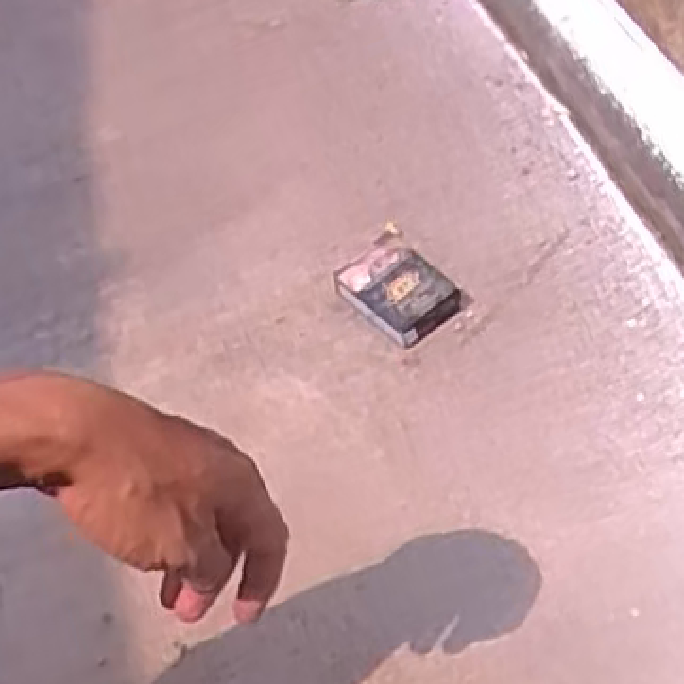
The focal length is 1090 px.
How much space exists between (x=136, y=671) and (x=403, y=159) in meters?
0.492

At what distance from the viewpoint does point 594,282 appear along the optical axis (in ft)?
2.797

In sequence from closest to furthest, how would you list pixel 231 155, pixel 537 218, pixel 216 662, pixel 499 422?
pixel 216 662, pixel 499 422, pixel 537 218, pixel 231 155

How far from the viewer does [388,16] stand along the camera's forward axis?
1.112 m

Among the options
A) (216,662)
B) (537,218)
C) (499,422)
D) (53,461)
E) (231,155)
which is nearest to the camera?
(53,461)

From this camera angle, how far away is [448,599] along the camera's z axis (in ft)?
2.303

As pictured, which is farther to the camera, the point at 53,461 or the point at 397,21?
the point at 397,21

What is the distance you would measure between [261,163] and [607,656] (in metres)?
0.529

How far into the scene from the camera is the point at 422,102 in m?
1.016

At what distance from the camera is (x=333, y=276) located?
0.873 meters

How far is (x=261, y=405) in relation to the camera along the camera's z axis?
81.4 centimetres

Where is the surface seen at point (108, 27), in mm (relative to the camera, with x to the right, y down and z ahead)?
(-237, -321, 1109)

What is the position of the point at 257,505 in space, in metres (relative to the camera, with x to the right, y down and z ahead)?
(-0.036, 0.071, 0.479)

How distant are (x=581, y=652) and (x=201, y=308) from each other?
1.306 feet

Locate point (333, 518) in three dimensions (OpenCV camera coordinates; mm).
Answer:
(-5, 120, 750)

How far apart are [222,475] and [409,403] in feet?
1.215

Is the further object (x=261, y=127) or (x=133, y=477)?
(x=261, y=127)

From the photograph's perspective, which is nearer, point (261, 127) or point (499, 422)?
point (499, 422)

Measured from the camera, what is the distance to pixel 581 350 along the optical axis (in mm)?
813

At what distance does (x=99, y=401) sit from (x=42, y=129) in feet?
2.274

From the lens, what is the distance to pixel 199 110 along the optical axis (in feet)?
3.449

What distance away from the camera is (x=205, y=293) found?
88.8 centimetres

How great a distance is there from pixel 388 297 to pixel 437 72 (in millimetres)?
311
